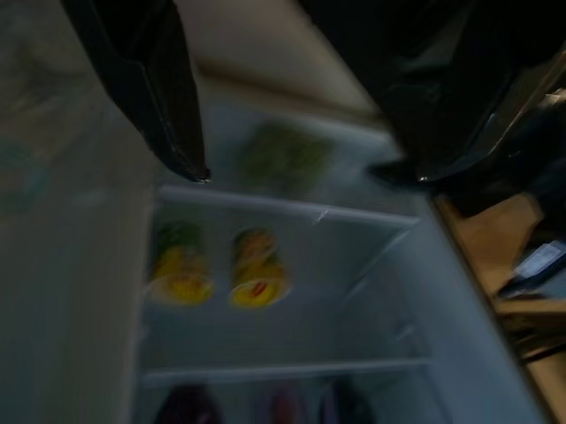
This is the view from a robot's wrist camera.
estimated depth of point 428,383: 57.0 cm.
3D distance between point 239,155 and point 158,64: 54.3 cm.
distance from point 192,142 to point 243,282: 43.3 cm.
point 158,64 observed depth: 6.9 cm.
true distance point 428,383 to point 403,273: 18.8 cm.
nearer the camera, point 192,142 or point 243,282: Point 192,142.
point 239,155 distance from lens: 60.4 cm.
